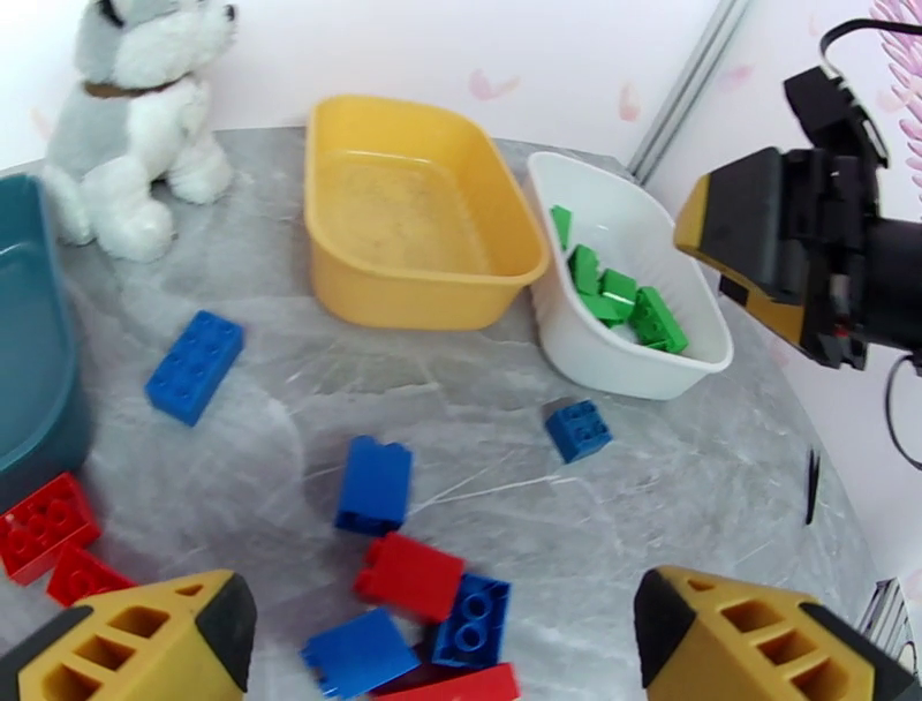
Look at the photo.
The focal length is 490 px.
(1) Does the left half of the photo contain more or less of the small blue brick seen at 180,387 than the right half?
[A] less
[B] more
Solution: B
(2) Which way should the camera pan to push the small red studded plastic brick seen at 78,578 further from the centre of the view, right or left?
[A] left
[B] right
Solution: B
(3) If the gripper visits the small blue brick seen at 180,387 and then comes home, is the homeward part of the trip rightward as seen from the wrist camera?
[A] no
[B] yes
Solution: B
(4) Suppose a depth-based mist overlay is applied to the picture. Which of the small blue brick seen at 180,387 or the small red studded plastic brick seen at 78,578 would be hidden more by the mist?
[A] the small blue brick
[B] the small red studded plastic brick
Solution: A
